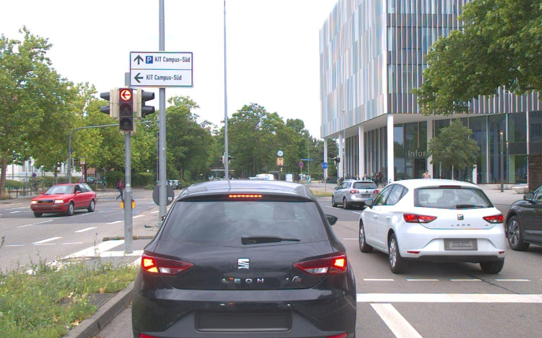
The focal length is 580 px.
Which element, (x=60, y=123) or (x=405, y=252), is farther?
(x=60, y=123)

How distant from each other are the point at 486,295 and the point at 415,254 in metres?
1.12

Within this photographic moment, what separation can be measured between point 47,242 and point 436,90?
16987 millimetres

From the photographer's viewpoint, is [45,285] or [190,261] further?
[45,285]

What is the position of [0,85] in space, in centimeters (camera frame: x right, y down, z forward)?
(-1908, -564, 4149)

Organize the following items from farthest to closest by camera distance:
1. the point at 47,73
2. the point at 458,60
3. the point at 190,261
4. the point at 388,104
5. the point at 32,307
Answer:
1. the point at 388,104
2. the point at 47,73
3. the point at 458,60
4. the point at 32,307
5. the point at 190,261

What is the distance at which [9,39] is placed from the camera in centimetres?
4726

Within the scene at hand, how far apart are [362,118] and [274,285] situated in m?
73.8

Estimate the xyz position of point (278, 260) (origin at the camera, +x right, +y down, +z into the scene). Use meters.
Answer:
(0.05, 0.62, 4.13)

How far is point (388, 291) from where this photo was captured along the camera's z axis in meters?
7.65

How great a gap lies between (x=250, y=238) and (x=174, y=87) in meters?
12.4

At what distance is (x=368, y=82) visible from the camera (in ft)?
241

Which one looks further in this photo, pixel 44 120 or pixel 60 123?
pixel 60 123

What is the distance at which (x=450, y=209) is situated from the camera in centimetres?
823

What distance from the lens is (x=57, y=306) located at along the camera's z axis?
5910 mm

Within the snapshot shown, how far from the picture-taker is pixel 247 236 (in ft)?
13.6

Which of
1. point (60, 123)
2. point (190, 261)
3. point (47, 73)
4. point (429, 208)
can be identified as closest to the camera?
point (190, 261)

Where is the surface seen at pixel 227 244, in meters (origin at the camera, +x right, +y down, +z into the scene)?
(-0.30, 0.51, 4.11)

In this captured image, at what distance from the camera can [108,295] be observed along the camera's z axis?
6.85 meters

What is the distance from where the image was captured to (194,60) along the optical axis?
1606cm

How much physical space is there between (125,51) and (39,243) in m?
5.34

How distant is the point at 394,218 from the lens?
31.1 feet

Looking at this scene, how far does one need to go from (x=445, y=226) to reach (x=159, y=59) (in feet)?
33.8
